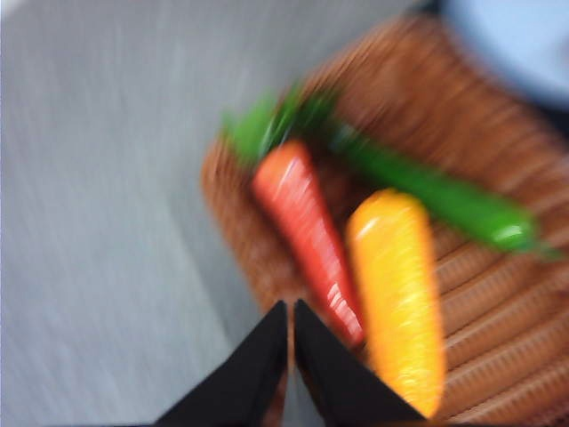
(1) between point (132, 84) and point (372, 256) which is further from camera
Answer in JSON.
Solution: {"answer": "point (132, 84)"}
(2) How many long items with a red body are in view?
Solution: There is one item with a red body.
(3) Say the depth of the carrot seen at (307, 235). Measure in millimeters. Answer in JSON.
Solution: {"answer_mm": 273}
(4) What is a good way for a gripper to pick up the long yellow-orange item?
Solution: Grip it gently across its middle.
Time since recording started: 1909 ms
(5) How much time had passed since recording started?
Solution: 1909 ms had passed since recording started.
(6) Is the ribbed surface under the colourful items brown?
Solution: Yes, the ribbed surface is brown.
